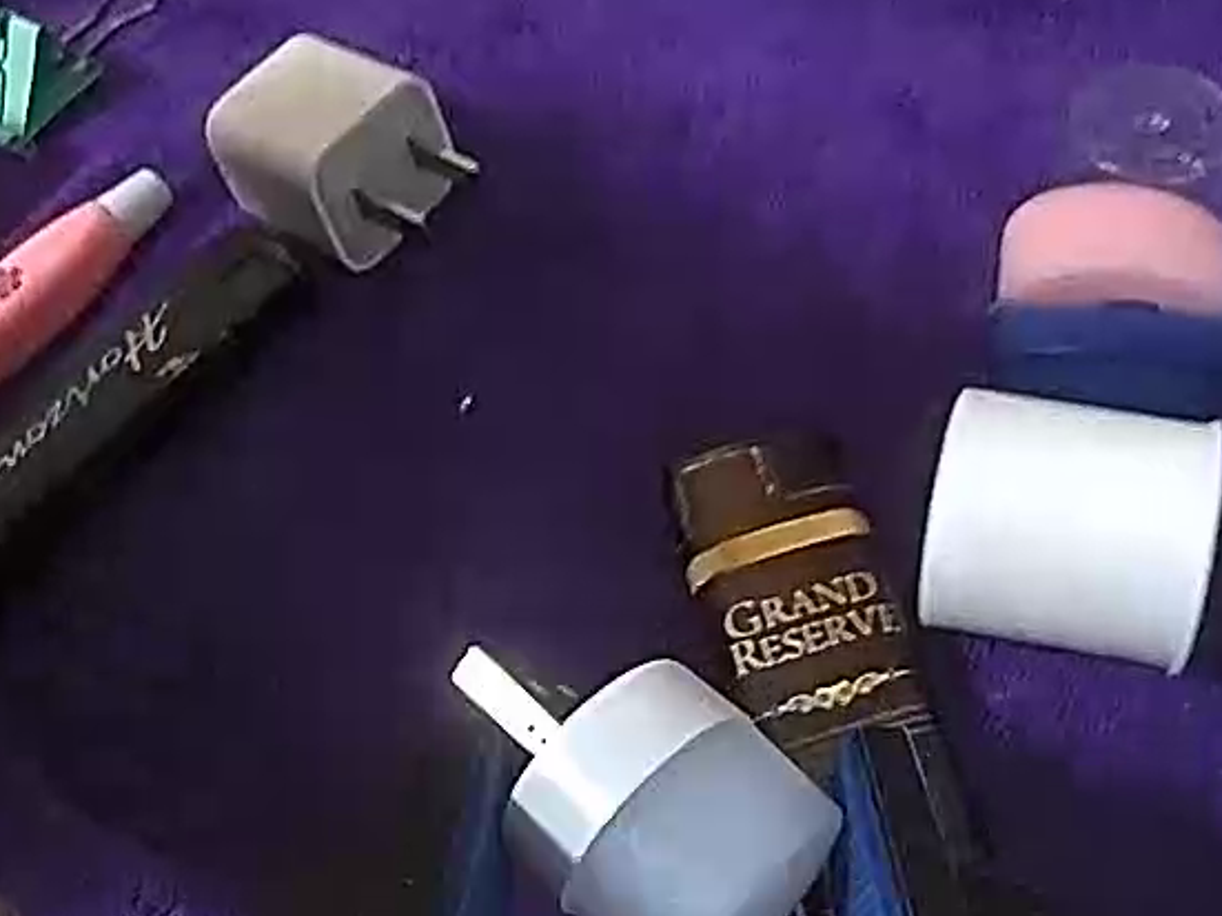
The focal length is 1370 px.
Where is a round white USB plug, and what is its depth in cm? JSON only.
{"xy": [673, 826], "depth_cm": 10.6}
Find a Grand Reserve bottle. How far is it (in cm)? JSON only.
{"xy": [801, 606], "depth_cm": 15.8}
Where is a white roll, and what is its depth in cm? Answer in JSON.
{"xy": [1070, 528], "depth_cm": 14.2}
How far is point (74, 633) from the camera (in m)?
0.18
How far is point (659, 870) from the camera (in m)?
0.11
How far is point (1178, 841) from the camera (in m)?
0.14
